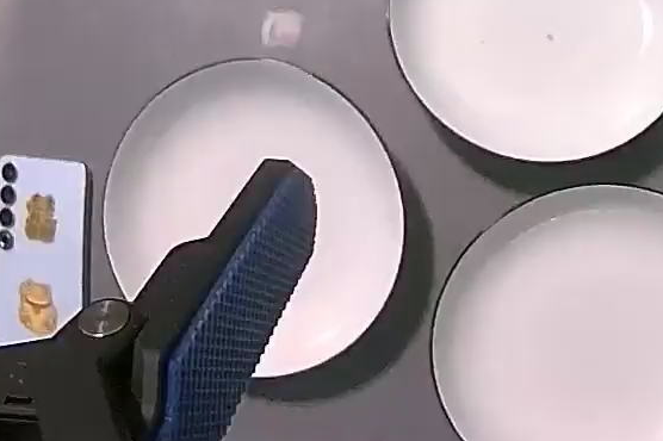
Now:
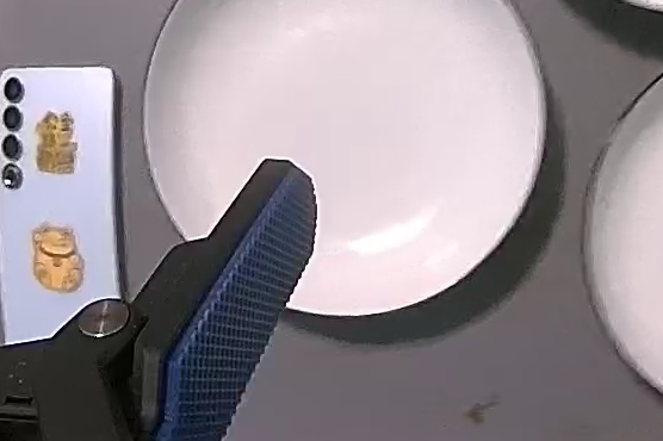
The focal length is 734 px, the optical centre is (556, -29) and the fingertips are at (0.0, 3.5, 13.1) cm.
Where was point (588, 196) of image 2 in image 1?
[437, 306]
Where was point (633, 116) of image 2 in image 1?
[478, 246]
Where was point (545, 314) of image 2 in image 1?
[407, 394]
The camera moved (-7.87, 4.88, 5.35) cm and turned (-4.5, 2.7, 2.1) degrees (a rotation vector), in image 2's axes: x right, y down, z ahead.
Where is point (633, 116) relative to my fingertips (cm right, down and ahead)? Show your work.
Match in image 1: (478, 246)
Lens distortion: significant, but it mostly cancels in the depth
Corrected for the turn = (478, 246) rotated by (4.5, -2.7, -2.1) degrees = (454, 187)
Shift in x = 454 - 633 = -179 px
Pixels from centre = 454 - 556 = -102 px
Depth = (focal length × move right - pixels from centre × move ahead) / shift = (734 × (-7.87) - (-102) × 5.35) / (-179) = (-5776.58 - (-545.7)) / (-179) = -5230.88 / (-179) = 29.2 cm
Right of the camera = (x - centre x) × depth / focal length = (633 - 556) × 29.2 / 734 = 3.1 cm
Down from the camera = (y - centre y) × depth / focal length = (116 - (-29)) × 29.2 / 734 = 5.8 cm
Offset = (right, down, depth) - fingertips = (3.1, 5.8, 29.2) - (0.0, 3.5, 13.1) = (3.1, 2.3, 16.1) cm
Would closing now pinch that exact spot? no
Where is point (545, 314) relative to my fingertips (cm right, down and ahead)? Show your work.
Match in image 1: (407, 394)
Lens distortion: too large to triangulate
Depth ≈ 27.6 cm
Right of the camera ≈ -0.4 cm
Down from the camera ≈ 14.0 cm
Offset = (right, down, depth) - fingertips = (-0.4, 14.0, 27.6) - (0.0, 3.5, 13.1) = (-0.4, 10.5, 14.5) cm
Would closing now pinch that exact spot? no
